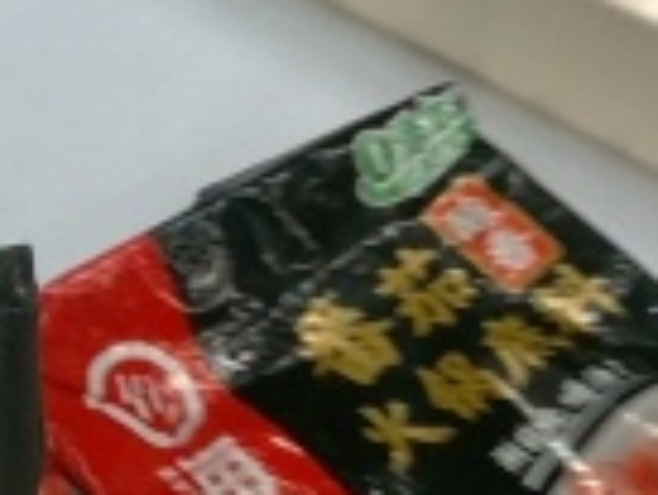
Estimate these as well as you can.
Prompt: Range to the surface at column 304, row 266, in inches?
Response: 9.6 inches

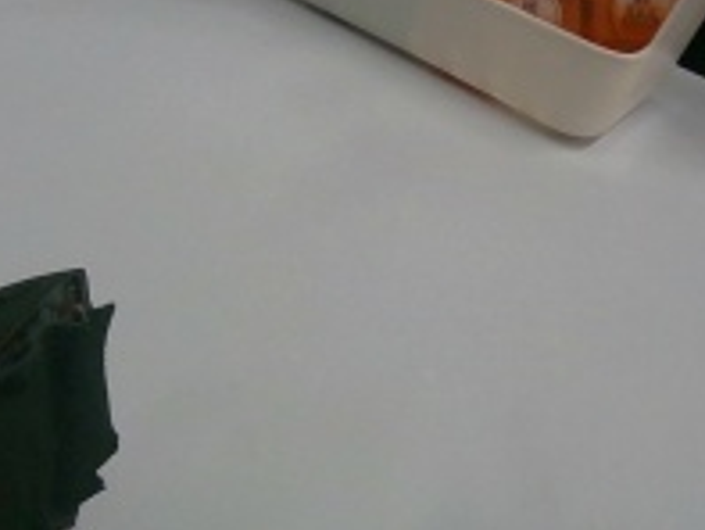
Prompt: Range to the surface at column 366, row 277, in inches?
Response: 10.7 inches

